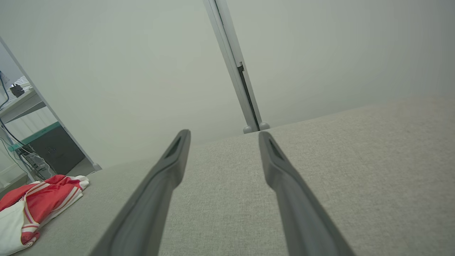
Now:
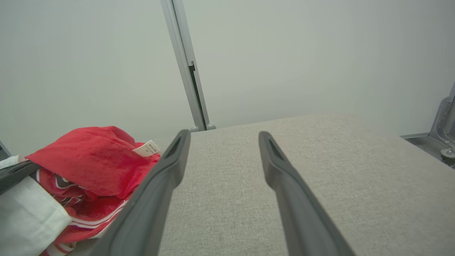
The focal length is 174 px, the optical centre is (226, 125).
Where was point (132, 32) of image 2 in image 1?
[183, 44]
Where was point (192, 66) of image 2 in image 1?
[240, 66]
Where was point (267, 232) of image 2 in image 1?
[371, 241]
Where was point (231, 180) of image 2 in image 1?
[311, 182]
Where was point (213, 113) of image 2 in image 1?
[264, 111]
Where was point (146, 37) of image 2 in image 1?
[195, 46]
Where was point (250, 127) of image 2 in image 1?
[315, 122]
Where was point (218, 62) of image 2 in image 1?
[267, 58]
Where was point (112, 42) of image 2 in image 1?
[166, 55]
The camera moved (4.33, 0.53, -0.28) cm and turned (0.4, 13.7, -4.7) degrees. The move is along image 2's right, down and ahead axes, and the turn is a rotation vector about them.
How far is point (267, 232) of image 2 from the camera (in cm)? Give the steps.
Match in image 1: (371, 241)
Lens distortion: too large to triangulate
Depth ≈ 18.6 cm
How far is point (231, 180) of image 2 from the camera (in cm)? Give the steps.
Match in image 1: (311, 182)
Lens distortion: small
Without the rotation = (311, 182) rotated by (-0.4, -13.7, 4.7) degrees = (260, 184)
Parallax in x = 260 - 231 = 29 px
Pixels from centre = 260 - 226 = 34 px
Depth = (focal length * move right - pixels from centre * move ahead) / parallax = (174 * 4.33 - 34 * (-0.28)) / 29 = (753.42 - (-9.52)) / 29 = 762.94 / 29 = 26.3 cm
